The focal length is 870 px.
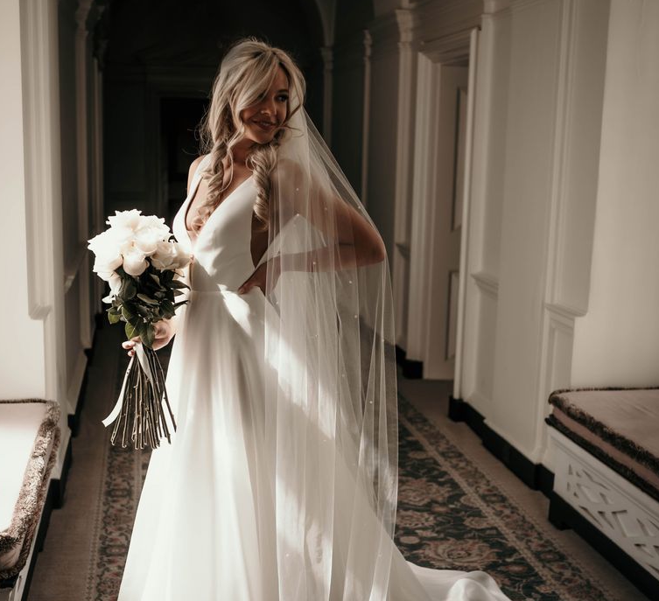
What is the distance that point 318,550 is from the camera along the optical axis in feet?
9.29

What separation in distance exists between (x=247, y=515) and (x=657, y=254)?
2580 millimetres

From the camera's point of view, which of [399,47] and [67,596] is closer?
[67,596]

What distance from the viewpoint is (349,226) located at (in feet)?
9.30

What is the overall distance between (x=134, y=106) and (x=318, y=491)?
9.30 metres

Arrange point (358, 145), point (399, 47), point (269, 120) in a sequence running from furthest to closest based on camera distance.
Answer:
point (358, 145), point (399, 47), point (269, 120)

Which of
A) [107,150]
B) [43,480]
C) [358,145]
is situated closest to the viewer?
[43,480]

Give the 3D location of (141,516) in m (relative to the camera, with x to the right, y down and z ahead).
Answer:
(-0.65, 0.75, 3.03)

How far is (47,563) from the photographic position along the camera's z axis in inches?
146

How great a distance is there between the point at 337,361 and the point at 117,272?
2.54ft

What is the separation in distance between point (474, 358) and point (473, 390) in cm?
22

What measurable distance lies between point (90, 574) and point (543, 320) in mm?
2575

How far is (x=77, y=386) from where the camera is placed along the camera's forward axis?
582cm

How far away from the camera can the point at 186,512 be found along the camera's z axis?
2.80 metres

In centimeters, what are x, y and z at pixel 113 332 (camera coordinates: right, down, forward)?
(-217, 33, 876)

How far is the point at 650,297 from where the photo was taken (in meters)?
4.36

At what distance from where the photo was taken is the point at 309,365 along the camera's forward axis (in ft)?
9.32

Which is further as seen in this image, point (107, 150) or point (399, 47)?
point (107, 150)

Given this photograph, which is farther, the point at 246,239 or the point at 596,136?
the point at 596,136

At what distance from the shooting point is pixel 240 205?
9.08 feet

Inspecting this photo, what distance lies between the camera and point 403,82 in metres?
7.10

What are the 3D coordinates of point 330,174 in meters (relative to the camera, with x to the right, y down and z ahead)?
(0.00, -0.43, 2.94)

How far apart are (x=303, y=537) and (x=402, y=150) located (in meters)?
4.99
